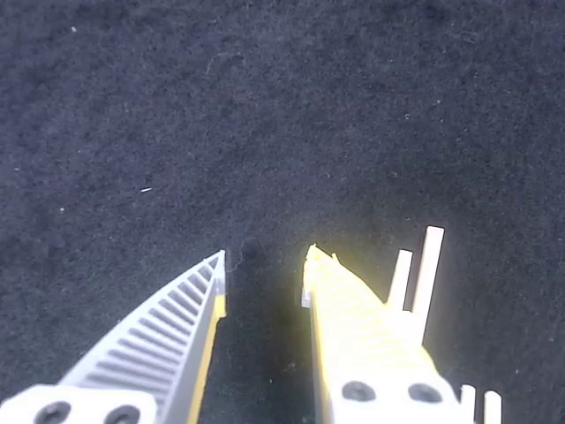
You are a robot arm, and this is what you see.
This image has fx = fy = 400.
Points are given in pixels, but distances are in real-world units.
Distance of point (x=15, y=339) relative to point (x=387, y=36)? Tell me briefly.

About 15.9 centimetres apart.

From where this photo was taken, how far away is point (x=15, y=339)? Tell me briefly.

Somewhere near 12.6 centimetres.

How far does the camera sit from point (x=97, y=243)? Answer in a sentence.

I'd estimate 12.9 centimetres.

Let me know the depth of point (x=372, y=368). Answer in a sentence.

The depth is 8.0 centimetres.

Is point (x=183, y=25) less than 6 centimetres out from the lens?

no

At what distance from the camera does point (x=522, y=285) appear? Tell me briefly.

15.6 centimetres or so.

